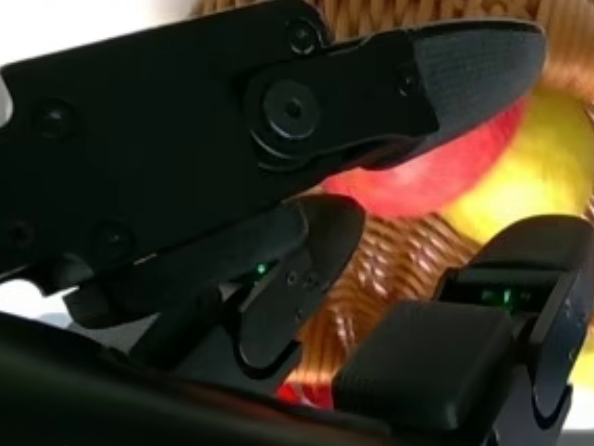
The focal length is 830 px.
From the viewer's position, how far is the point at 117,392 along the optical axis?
6.4 centimetres

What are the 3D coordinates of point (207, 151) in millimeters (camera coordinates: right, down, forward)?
(-9, -7, 87)

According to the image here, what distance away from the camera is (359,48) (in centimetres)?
9.6

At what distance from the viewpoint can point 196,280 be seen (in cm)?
9.2

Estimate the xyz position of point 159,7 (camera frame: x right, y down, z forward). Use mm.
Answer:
(-43, -70, 280)

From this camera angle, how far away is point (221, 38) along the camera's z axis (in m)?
0.089

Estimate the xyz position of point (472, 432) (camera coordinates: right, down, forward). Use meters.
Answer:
(0.023, 0.027, 0.104)

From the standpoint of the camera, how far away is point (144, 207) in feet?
0.274

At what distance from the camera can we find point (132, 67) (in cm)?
8.4

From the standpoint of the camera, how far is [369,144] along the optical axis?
0.097m

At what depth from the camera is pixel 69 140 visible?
8.1 cm

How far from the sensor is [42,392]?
6.0 centimetres

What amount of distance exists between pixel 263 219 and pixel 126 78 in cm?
2.1
